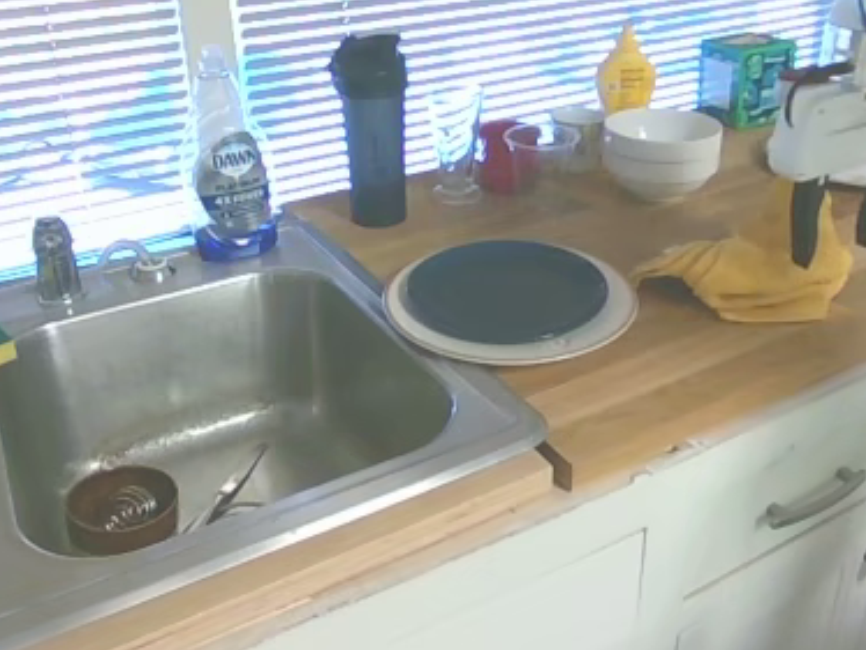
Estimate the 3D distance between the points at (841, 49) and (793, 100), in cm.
6.5
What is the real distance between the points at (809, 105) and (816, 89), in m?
0.02
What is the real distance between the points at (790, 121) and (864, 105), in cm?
7.6
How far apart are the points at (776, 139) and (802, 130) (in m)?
0.03
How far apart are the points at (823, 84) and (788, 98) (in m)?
0.04
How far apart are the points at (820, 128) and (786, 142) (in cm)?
3.0
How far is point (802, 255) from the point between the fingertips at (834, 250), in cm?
4.9
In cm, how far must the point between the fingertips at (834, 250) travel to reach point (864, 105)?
15.7
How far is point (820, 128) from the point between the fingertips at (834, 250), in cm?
16.3
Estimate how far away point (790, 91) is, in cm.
77.8
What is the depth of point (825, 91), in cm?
78.9
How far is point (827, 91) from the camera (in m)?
0.79
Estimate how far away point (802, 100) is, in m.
0.79
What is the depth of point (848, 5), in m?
0.78
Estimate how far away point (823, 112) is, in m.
0.78
